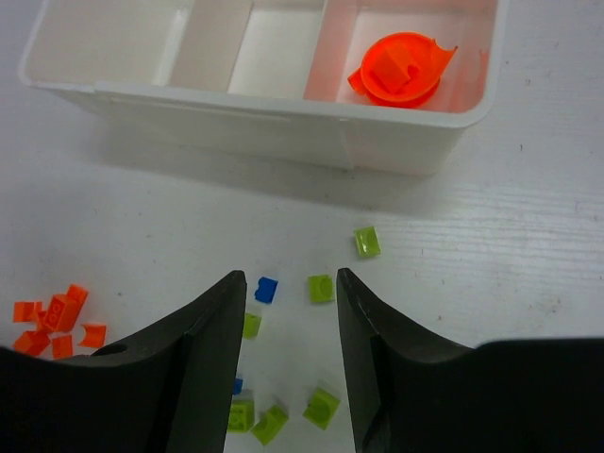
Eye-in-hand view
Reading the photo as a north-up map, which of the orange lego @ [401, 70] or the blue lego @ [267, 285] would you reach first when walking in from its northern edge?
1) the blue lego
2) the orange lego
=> 2) the orange lego
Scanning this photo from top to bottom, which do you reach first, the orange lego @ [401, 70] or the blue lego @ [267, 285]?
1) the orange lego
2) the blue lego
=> 1) the orange lego
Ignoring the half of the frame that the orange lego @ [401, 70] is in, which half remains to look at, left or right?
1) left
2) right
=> 1) left
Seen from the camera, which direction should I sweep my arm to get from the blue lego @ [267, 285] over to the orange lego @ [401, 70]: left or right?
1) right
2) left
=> 1) right
